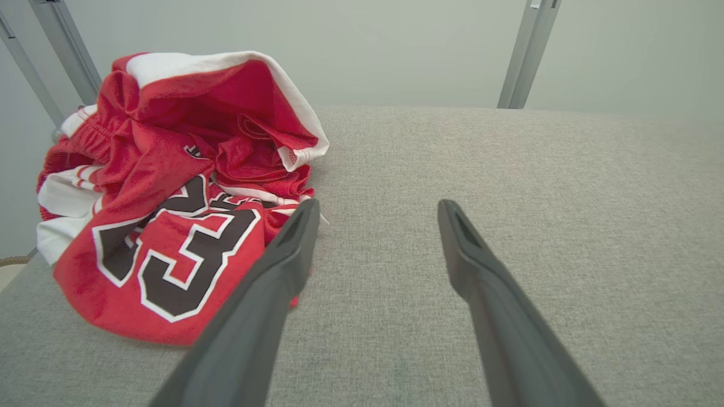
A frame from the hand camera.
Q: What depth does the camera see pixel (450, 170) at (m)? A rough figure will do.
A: Approximately 0.28 metres
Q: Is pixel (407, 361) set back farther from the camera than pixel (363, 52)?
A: No
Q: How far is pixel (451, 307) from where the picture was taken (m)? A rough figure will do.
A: Approximately 0.18 metres
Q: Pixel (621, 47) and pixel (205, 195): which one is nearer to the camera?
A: Pixel (205, 195)
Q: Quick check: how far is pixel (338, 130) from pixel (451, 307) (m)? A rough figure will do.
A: Approximately 0.24 metres
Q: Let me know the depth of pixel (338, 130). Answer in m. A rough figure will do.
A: Approximately 0.35 metres
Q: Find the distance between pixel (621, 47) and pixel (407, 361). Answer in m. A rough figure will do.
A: Approximately 0.84 metres
